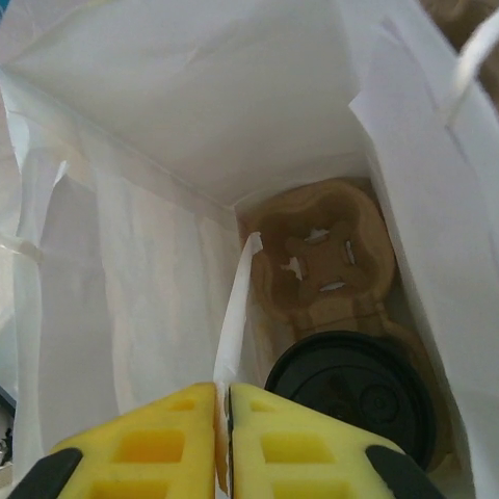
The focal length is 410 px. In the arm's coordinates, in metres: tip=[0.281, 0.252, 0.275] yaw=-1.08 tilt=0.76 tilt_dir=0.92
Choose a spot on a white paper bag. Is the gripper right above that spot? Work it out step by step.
White paper bag: at (169, 113)
Going straight down, the gripper lands at: (317, 366)
Offset right in the picture ≈ -0.045 m
Offset up in the picture ≈ 0.114 m
Picture right, in the arm's axes = (cos(yaw), sin(yaw)) = (cos(-1.08), sin(-1.08)) = (0.471, -0.882)
Picture up, in the arm's axes = (-sin(yaw), cos(yaw)) = (0.882, 0.471)
Move = offset right * picture right + offset up * picture up = -0.045 * (0.471, -0.882) + 0.114 * (0.882, 0.471) = (0.079, 0.093) m
Target = tip + move = (0.281, 0.252) + (0.079, 0.093) = (0.360, 0.345) m
Length of the move = sqrt(0.079^2 + 0.093^2) = 0.122 m
Lined up (within 0.02 m)? 0.122 >= 0.02, so no
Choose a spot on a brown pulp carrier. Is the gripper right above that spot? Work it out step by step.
Brown pulp carrier: at (315, 243)
Going straight down, the gripper lands at: (317, 366)
Offset right in the picture ≈ -0.014 m
Offset up in the picture ≈ 0.094 m
Picture right, in the arm's axes = (cos(yaw), sin(yaw)) = (cos(-1.08), sin(-1.08)) = (0.471, -0.882)
Picture up, in the arm's axes = (-sin(yaw), cos(yaw)) = (0.882, 0.471)
Move = offset right * picture right + offset up * picture up = -0.014 * (0.471, -0.882) + 0.094 * (0.882, 0.471) = (0.076, 0.057) m
Target = tip + move = (0.281, 0.252) + (0.076, 0.057) = (0.357, 0.309) m
Length of the move = sqrt(0.076^2 + 0.057^2) = 0.095 m
Lined up (within 0.02 m)? 0.095 >= 0.02, so no
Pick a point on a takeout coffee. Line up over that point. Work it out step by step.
Takeout coffee: at (351, 400)
Going straight down, the gripper lands at: (317, 366)
Offset right in the picture ≈ 0.016 m
Offset up in the picture ≈ -0.017 m
Picture right, in the arm's axes = (cos(yaw), sin(yaw)) = (cos(-1.08), sin(-1.08)) = (0.471, -0.882)
Picture up, in the arm's axes = (-sin(yaw), cos(yaw)) = (0.882, 0.471)
Move = offset right * picture right + offset up * picture up = 0.016 * (0.471, -0.882) + (-0.017) * (0.882, 0.471) = (-0.007, -0.022) m
Target = tip + move = (0.281, 0.252) + (-0.007, -0.022) = (0.274, 0.230) m
Length of the move = sqrt((-0.007)^2 + (-0.022)^2) = 0.023 m
Lined up to begin with (within 0.02 m)? 0.023 >= 0.02, so no
